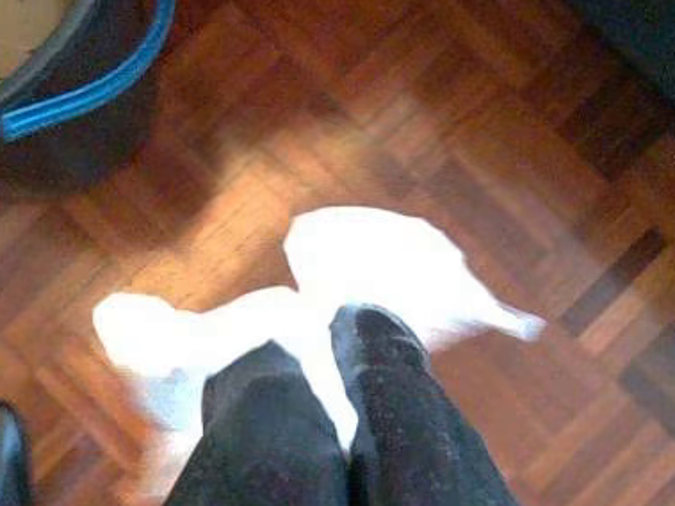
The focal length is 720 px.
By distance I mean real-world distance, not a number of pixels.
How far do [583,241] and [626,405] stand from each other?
159 mm

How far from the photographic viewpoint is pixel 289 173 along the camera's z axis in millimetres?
677

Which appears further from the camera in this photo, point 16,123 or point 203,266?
point 203,266

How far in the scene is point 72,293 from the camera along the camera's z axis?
652mm

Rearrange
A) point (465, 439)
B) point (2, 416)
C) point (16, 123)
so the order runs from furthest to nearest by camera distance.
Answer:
point (2, 416)
point (16, 123)
point (465, 439)

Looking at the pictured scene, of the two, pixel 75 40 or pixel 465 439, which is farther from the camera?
pixel 75 40

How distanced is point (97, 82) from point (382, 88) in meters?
0.312

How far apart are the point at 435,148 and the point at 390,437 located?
2.107 feet

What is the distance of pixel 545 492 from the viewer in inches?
26.31

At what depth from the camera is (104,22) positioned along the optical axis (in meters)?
0.435

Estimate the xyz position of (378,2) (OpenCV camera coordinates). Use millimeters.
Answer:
(37, -235, 697)

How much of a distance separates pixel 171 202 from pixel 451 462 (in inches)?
24.63

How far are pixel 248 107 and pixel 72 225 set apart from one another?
0.198m

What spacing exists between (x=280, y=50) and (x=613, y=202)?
346 mm

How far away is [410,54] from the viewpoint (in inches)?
27.42

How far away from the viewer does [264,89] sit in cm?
68.1

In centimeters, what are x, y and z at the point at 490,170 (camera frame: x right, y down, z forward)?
(14.2, -7.7, 69.3)

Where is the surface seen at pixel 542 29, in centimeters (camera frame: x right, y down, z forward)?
(19.2, -21.0, 70.6)

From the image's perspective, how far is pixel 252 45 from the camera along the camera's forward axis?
68.5 cm

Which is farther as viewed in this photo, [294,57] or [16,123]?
[294,57]

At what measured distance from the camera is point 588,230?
0.694 meters

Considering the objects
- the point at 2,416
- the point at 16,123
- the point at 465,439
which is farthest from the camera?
the point at 2,416

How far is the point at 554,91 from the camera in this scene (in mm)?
702
